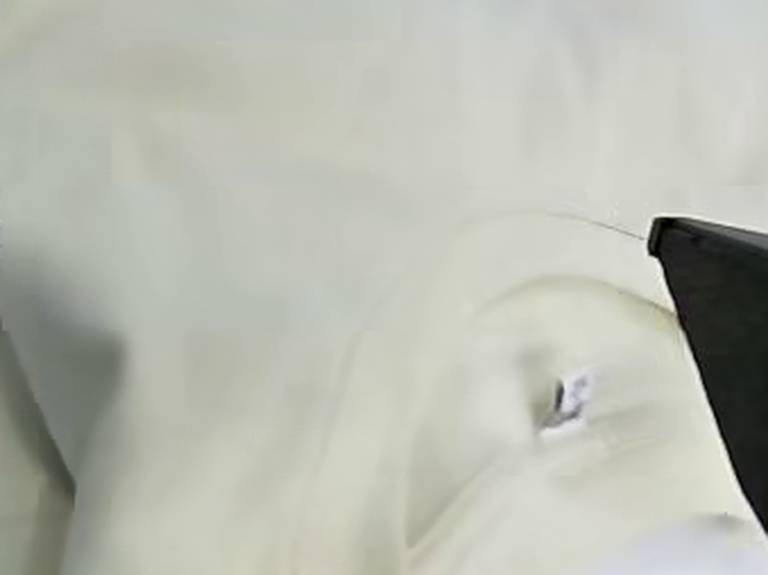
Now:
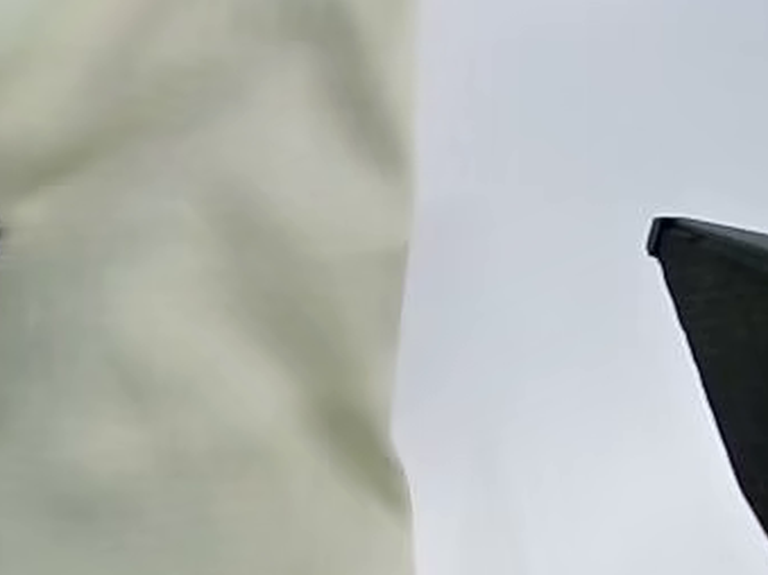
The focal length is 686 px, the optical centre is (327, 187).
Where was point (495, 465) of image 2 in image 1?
out of view
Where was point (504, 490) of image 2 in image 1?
out of view
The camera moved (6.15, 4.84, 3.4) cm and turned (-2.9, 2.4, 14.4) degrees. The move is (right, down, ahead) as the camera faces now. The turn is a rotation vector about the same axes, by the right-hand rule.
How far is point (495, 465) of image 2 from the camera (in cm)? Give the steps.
In image 1: out of view, so can't triangulate
Depth by eye ≈ 11.6 cm
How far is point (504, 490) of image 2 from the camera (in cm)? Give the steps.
In image 1: out of view, so can't triangulate
Depth by eye ≈ 11.5 cm
